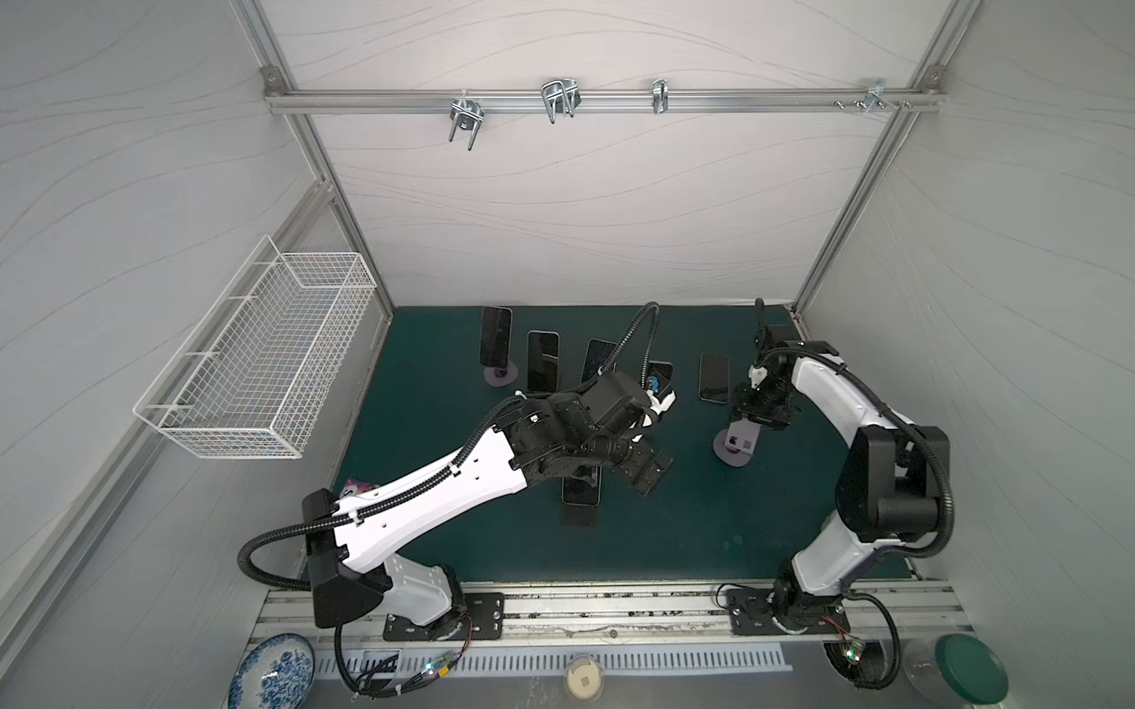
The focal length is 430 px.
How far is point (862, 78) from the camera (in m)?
0.833
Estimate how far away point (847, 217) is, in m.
1.031
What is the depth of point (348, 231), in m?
1.032
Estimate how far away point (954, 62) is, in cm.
77.2
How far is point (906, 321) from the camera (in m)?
0.867
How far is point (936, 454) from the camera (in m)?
0.481
